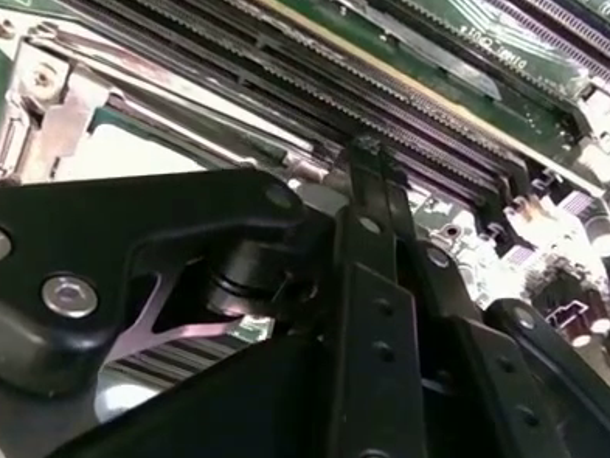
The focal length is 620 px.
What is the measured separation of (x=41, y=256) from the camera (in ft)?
0.25

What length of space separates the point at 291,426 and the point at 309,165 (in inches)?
3.69

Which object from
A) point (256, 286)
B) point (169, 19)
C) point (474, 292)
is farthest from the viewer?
point (474, 292)

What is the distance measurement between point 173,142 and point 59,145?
29mm

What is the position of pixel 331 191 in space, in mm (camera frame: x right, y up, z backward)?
(6, 8, -134)

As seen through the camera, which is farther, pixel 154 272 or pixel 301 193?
pixel 301 193

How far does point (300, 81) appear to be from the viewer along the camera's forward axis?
0.15 metres

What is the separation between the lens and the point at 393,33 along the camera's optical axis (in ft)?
0.40

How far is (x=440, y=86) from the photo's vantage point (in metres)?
0.12

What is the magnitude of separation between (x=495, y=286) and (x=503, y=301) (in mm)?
72

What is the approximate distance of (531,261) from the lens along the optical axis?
180mm

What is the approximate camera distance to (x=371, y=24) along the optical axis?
0.12 metres

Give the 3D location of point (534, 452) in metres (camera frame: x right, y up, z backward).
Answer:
(0.028, -0.027, -0.074)

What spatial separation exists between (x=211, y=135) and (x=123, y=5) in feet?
0.12

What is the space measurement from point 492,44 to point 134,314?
0.321ft

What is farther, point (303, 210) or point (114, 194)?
point (303, 210)

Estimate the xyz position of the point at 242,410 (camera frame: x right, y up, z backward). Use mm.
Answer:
(-7, -21, -72)

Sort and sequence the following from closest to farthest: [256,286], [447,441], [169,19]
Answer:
[447,441] < [256,286] < [169,19]

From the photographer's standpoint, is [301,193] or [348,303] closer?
[348,303]

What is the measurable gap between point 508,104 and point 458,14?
0.076 feet

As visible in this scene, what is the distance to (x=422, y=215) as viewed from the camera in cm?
17.2

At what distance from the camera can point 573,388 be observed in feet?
0.33

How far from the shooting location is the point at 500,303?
0.12 metres
